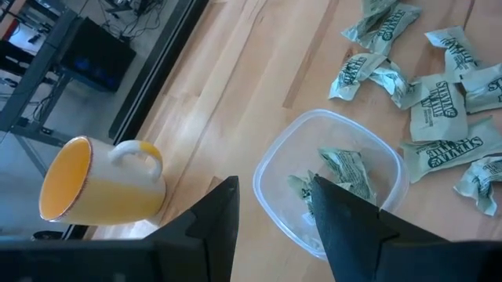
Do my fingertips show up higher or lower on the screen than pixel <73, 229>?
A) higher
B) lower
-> A) higher
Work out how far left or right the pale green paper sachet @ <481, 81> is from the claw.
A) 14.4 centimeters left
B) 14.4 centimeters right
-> B) 14.4 centimeters right
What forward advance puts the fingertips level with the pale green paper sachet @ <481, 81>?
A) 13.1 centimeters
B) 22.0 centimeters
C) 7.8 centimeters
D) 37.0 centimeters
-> C) 7.8 centimeters
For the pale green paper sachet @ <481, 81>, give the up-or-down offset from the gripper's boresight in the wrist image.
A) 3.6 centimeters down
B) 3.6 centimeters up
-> B) 3.6 centimeters up
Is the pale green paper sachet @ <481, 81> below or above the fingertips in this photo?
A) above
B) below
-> A) above
